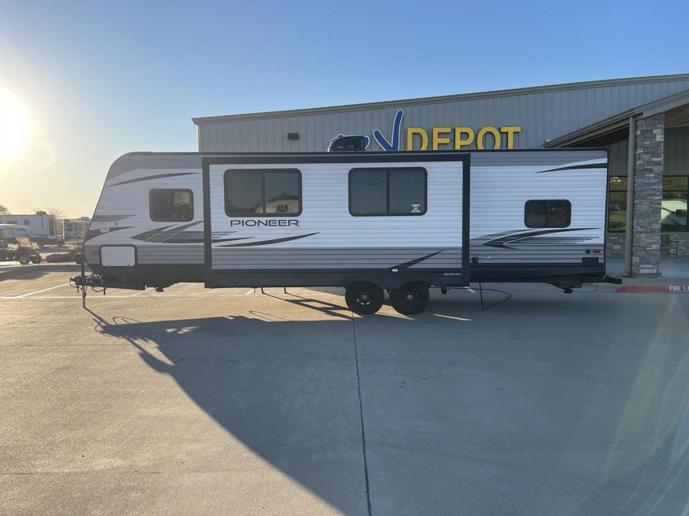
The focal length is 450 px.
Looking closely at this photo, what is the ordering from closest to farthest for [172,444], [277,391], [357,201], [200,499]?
[200,499]
[172,444]
[277,391]
[357,201]

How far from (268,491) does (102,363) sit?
13.3 ft

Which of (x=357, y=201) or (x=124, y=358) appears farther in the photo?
(x=357, y=201)

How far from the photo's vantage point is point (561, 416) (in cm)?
446

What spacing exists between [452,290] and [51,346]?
367 inches

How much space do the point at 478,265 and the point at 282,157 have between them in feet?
14.7

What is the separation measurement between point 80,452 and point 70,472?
0.32 m

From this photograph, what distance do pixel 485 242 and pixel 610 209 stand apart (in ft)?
40.2

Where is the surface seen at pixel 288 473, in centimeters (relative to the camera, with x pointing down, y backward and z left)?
(168, -352, 43)

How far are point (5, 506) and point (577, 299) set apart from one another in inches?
439

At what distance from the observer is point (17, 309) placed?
1027 centimetres

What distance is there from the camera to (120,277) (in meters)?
9.20

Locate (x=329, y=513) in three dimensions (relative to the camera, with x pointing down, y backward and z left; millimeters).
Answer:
(1714, -3025, 101)

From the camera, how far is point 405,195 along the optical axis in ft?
28.3

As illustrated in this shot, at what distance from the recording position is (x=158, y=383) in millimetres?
5496

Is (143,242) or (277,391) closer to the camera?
(277,391)

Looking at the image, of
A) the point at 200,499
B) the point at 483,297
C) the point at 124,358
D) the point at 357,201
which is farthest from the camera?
the point at 483,297

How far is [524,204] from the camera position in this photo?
30.1ft

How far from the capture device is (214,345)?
7.14 m

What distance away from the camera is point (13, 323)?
8.86 metres

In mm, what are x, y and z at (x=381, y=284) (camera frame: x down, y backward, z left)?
(506, -8773, -710)

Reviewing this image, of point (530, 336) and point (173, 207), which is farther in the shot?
point (173, 207)

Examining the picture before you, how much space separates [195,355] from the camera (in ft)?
21.8
